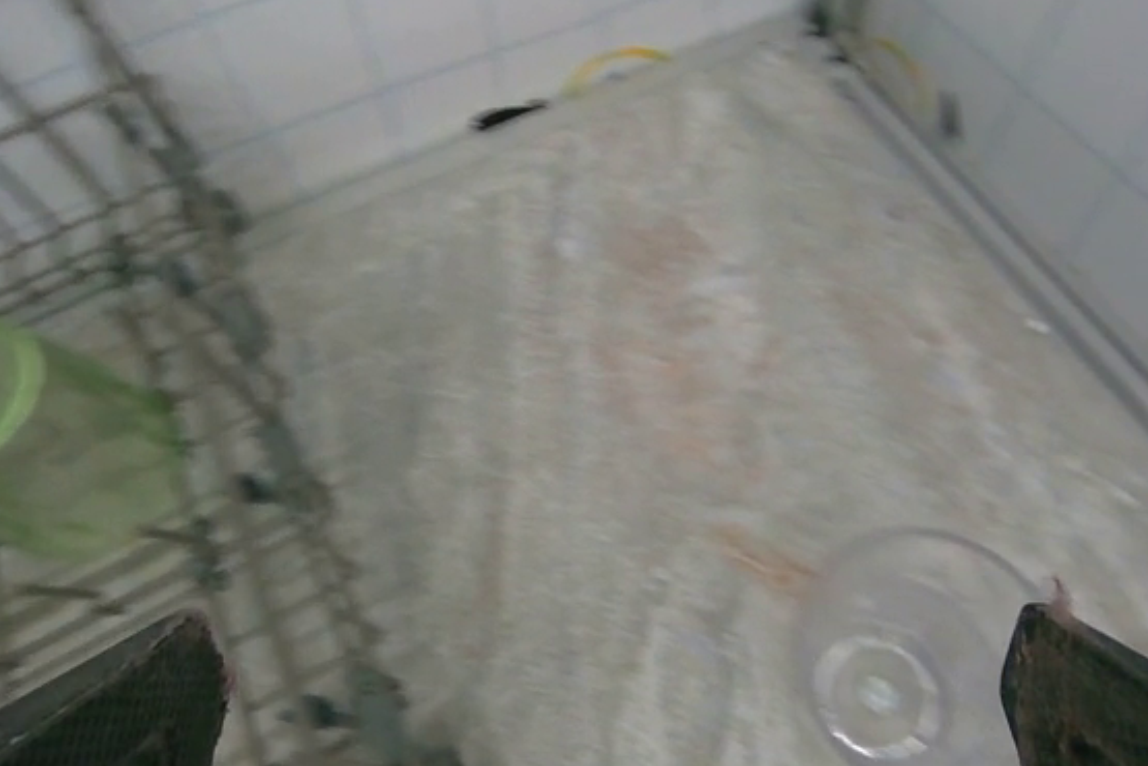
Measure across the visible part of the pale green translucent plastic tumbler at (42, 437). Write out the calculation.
Real size ≈ 7.9 cm
Opposite edges: (3, 541), (74, 353)
Size in the image = √((74 - 3)² + (541 - 353)²) = 201 px
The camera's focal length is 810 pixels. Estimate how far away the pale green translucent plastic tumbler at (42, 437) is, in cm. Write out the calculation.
Distance from the camera = focal length · real size / size in the image = 810 · 7.9 / 201 = 31.8 cm
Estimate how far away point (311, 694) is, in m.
0.348
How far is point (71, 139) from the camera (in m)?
0.427
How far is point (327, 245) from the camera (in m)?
0.476
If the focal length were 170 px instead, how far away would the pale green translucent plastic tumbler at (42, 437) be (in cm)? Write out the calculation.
Distance from the camera = focal length · real size / size in the image = 170 · 7.9 / 201 = 6.7 cm
